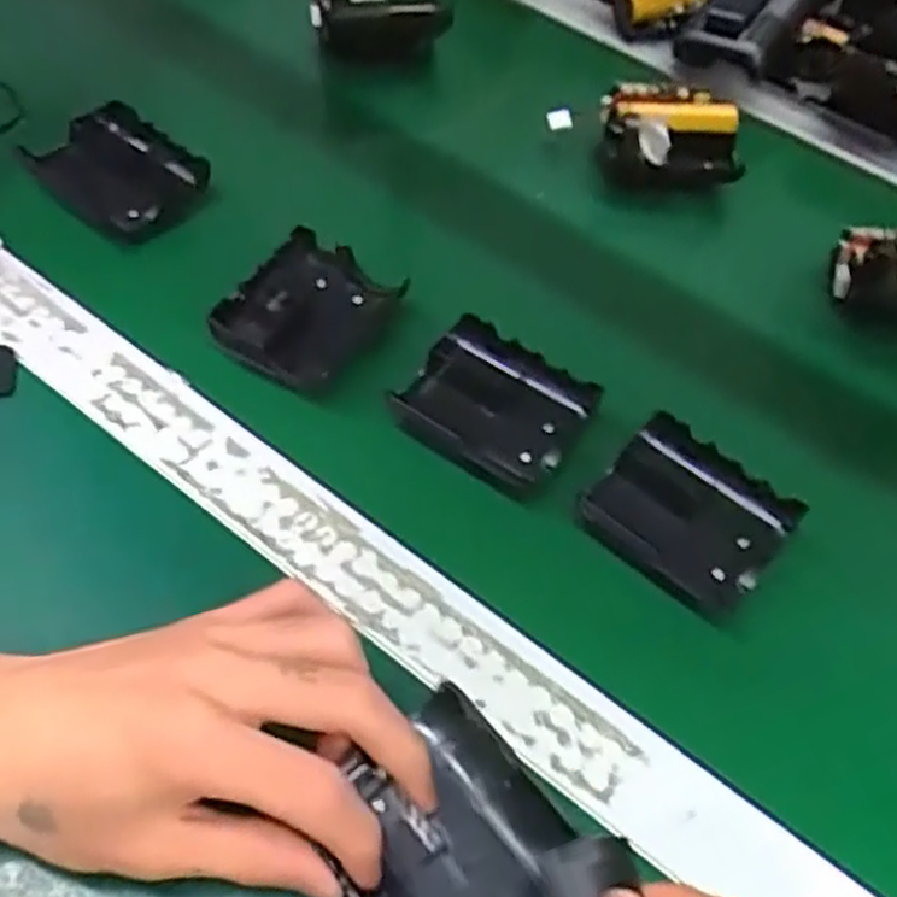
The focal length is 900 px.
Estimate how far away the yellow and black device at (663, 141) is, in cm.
54.7
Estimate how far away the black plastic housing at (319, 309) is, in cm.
44.0
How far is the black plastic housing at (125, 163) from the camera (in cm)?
49.0
